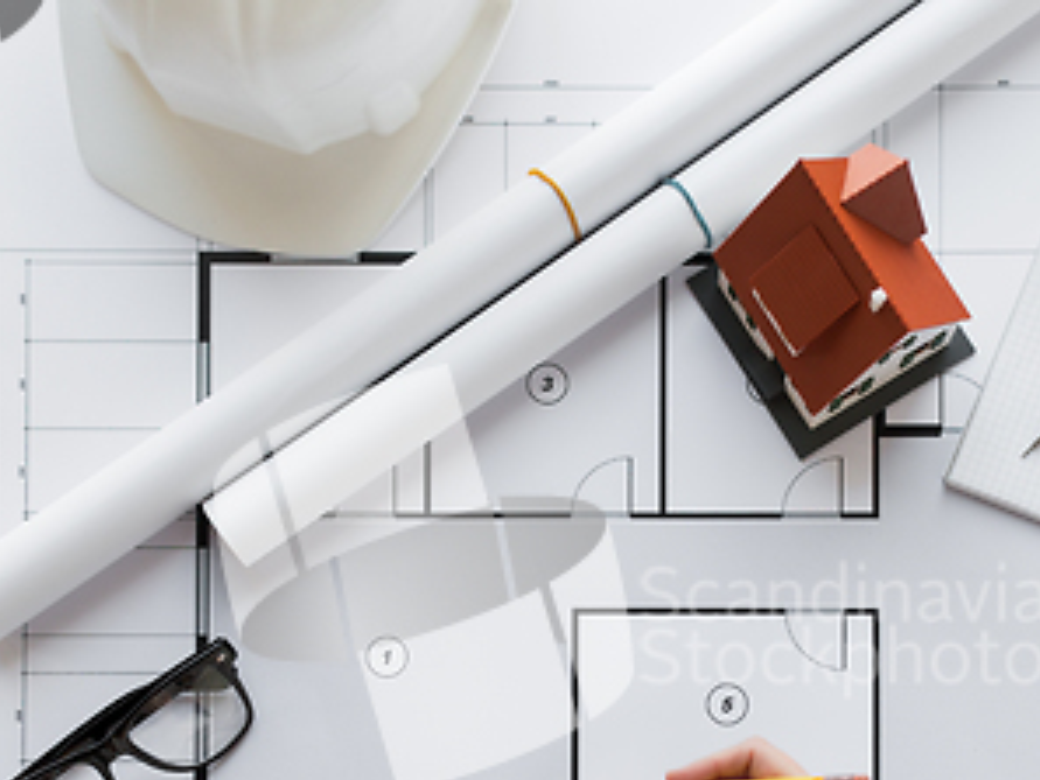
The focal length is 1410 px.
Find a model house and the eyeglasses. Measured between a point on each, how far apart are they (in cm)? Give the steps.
Model house: at (835, 295), depth ≈ 69.1 cm
Eyeglasses: at (120, 729), depth ≈ 76.6 cm
Difference in the image plane ≈ 43.9 cm
Depth difference = 76.6 − 69.1 = 7.5 cm
Distance = √(difference in the image plane² + depth difference²) = √(43.9² + 7.5²) = 44.5 cm
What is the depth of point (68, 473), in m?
0.783
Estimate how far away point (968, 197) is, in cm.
79.1
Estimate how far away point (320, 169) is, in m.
0.759
